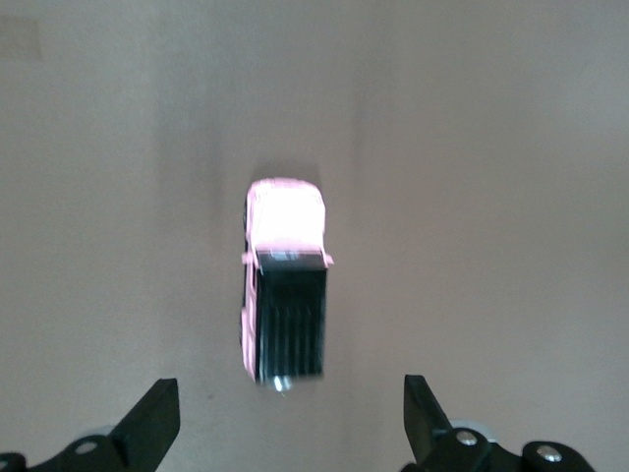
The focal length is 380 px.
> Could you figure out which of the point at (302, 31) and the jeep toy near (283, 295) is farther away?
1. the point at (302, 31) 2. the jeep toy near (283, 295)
1. the point at (302, 31)
